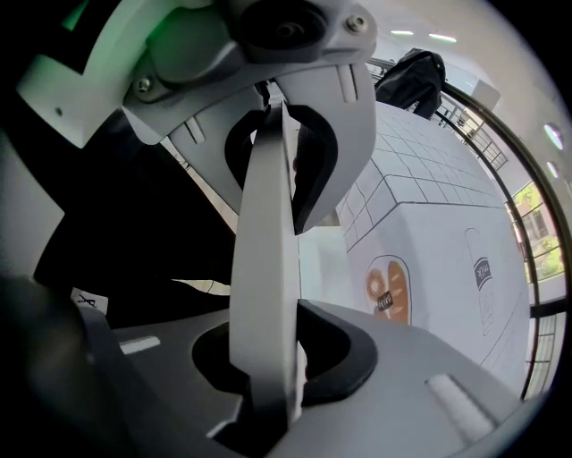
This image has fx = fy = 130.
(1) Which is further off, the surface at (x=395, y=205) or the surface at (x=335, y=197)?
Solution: the surface at (x=395, y=205)
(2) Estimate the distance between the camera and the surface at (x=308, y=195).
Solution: 3.1 inches
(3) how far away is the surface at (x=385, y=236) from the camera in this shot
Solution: 7.1 inches
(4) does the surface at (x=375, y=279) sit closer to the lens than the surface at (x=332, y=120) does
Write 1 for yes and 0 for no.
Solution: 0
